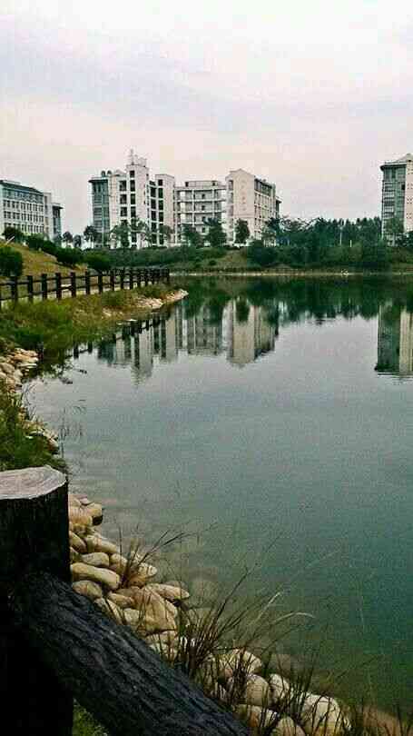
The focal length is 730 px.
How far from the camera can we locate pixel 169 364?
621 inches

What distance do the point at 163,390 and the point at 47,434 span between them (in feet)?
14.1

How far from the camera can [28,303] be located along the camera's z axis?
57.8ft

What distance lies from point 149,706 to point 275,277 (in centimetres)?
7161

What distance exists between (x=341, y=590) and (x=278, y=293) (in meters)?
39.2

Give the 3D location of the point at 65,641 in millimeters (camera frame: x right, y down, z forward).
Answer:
(-348, 676, 1794)

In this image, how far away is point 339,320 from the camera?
26.6m

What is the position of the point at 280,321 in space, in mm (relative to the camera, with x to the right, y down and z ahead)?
(2655, -1668, 25891)

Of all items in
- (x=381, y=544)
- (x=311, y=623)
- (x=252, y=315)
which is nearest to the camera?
(x=311, y=623)

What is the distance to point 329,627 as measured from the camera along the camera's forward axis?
14.9ft

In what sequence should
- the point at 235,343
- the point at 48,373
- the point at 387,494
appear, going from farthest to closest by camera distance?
the point at 235,343
the point at 48,373
the point at 387,494

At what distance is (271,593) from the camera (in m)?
4.97

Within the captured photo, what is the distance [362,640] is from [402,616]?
413 mm

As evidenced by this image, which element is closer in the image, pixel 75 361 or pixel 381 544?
pixel 381 544

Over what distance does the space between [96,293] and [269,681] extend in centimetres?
2260

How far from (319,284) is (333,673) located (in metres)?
52.9

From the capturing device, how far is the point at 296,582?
16.9ft

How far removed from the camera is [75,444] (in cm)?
865

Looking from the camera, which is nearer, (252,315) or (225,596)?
(225,596)

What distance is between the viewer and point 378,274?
76.6 metres

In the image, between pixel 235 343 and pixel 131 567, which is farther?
pixel 235 343

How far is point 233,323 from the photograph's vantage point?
25031mm

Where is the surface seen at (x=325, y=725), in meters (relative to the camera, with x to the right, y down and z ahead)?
(0.47, 1.42, 2.89)
